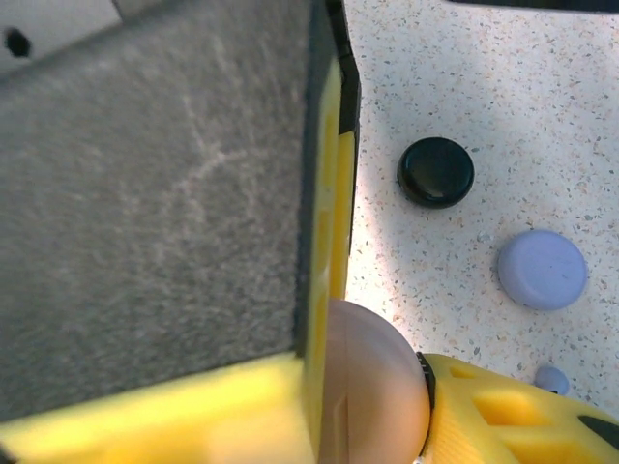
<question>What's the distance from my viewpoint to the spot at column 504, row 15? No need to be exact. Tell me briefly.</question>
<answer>30 cm or so.</answer>
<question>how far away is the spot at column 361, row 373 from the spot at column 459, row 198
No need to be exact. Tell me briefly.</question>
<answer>Roughly 20 cm.</answer>
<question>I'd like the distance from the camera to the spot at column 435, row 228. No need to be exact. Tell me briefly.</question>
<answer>Roughly 25 cm from the viewpoint.</answer>
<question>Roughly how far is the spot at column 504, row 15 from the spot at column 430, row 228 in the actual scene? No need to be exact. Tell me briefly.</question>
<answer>19 cm</answer>
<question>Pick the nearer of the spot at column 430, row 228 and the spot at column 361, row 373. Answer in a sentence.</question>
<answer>The closer one is the spot at column 361, row 373.</answer>
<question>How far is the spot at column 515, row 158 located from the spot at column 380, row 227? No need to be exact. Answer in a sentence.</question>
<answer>It comes to 11 cm.</answer>
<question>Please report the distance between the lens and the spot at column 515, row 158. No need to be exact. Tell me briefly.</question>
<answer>Maybe 26 cm.</answer>
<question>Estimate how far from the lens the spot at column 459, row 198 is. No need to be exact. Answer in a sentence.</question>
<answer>It's 24 cm away.</answer>
